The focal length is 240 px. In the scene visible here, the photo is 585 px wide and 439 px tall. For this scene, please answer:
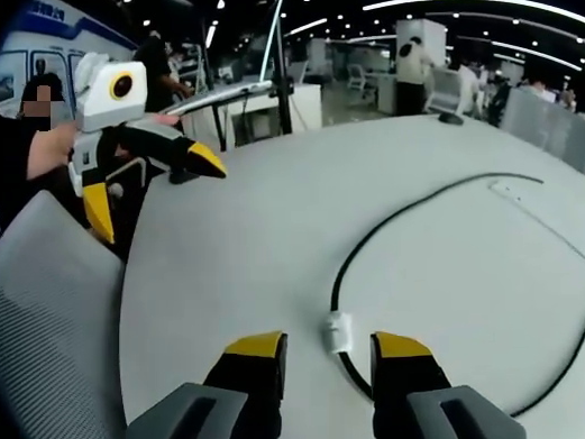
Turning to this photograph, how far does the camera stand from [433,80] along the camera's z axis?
2.054 m

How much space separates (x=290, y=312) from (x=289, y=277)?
0.040 metres

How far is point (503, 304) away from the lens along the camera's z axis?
0.151 meters

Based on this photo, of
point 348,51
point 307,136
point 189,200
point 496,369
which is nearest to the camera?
point 496,369

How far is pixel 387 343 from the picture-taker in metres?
0.086

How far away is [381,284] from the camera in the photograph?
0.206 metres

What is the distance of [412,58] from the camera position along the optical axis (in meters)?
2.379

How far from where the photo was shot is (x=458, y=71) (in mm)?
1722

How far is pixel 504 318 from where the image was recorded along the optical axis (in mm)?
140

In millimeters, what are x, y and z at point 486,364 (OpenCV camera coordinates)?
(150, 117, 115)

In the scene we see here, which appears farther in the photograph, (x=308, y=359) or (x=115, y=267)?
(x=115, y=267)

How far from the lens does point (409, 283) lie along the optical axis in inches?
7.91

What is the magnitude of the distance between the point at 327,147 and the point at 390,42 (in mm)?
5386

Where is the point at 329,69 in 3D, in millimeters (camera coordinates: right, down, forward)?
(697, -3157, 4252)

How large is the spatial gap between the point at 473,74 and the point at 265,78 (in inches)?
113.97

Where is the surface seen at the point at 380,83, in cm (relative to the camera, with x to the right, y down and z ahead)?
(139.8, -227.4, 331.5)

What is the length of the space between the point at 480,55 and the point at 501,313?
4276 millimetres

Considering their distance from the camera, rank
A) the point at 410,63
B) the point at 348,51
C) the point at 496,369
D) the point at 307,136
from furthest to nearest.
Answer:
the point at 348,51
the point at 410,63
the point at 307,136
the point at 496,369

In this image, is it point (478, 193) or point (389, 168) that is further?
point (389, 168)

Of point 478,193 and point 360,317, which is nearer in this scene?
point 360,317

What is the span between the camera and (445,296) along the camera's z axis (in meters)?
0.179

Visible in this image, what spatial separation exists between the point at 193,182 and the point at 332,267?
1.117 feet

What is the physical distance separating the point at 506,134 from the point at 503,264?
0.798m
